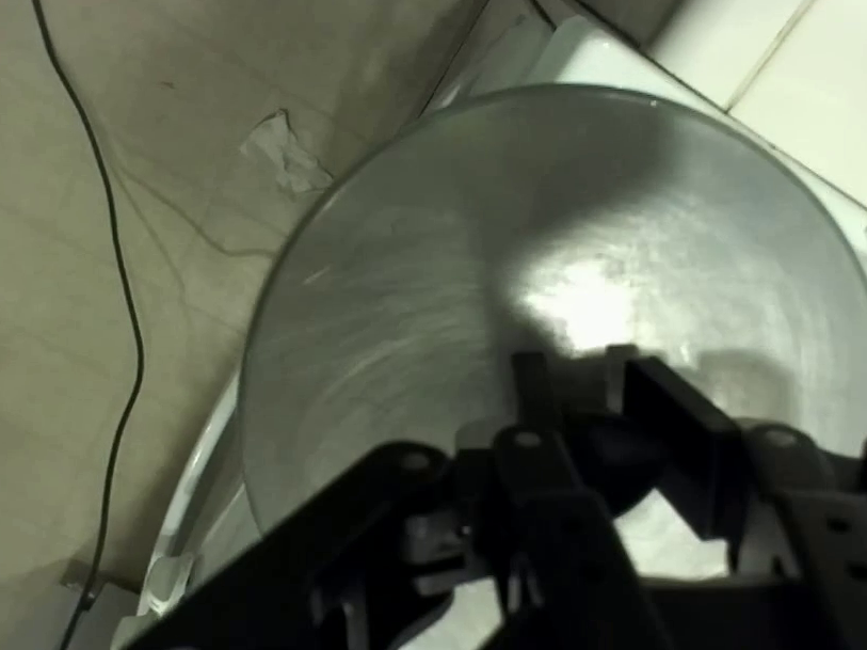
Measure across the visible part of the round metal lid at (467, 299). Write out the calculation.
Real span ≈ 13.1 cm
Edges: (252, 328), (848, 249)
Span in the image = √((848 − 252)² + (328 − 249)²) = 601 px
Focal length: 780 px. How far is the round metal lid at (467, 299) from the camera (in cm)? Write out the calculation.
Depth = focal length × real span / span in the image = 780 × 13.1 / 601 = 17.0 cm
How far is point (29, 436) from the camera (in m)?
1.70
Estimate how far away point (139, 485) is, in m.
1.75
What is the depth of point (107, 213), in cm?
144.8
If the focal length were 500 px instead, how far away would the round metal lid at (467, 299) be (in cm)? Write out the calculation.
Depth = focal length × real span / span in the image = 500 × 13.1 / 601 = 10.9 cm
